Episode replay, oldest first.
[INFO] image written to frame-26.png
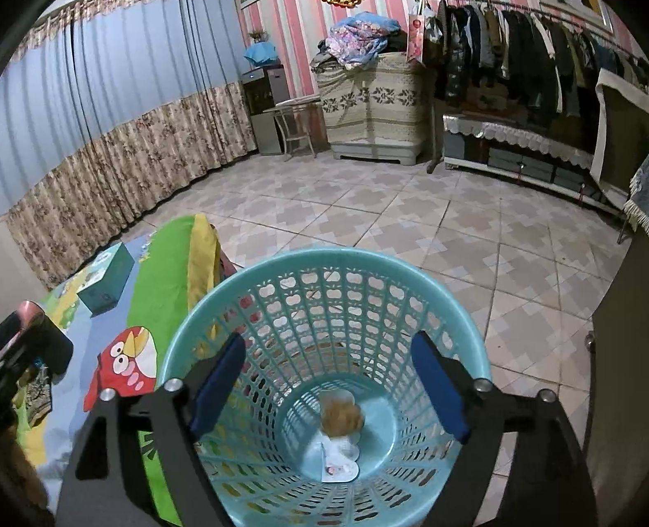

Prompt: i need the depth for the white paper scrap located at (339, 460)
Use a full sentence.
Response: In this image, the depth of the white paper scrap located at (339, 460) is roughly 10.5 inches.

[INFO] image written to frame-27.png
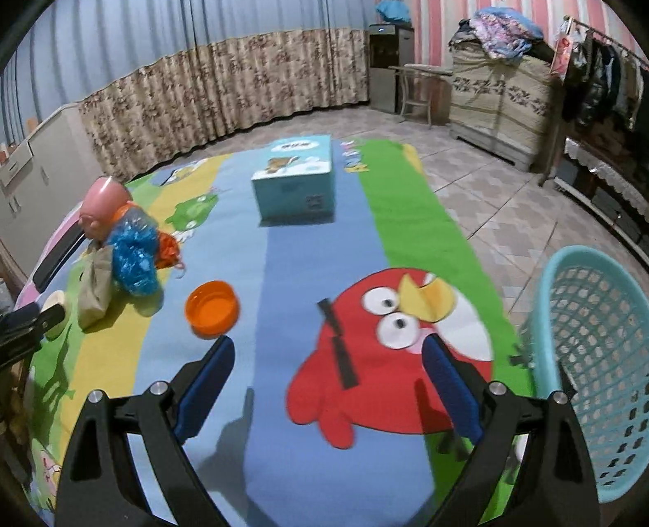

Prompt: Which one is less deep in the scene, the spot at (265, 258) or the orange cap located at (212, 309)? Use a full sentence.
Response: When the spot at (265, 258) and the orange cap located at (212, 309) are compared by distance to the camera, the closer is the orange cap located at (212, 309).

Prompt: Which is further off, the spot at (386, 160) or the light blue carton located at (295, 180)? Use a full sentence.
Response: Between the spot at (386, 160) and the light blue carton located at (295, 180), the one lying at greater depth is the spot at (386, 160).

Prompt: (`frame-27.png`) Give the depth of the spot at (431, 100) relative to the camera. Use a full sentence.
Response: The picture puts the spot at (431, 100) at a depth of 75.2 inches.

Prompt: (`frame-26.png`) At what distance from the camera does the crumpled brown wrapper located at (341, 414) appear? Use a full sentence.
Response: Seen from the camera, the crumpled brown wrapper located at (341, 414) lies at a depth of 11.4 inches.

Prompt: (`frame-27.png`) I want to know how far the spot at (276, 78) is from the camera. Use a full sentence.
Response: The spot at (276, 78) has a depth from the camera of 75.0 inches.

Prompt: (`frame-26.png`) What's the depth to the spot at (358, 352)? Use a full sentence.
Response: Along the camera's viewing axis, the spot at (358, 352) is 12.9 inches out.

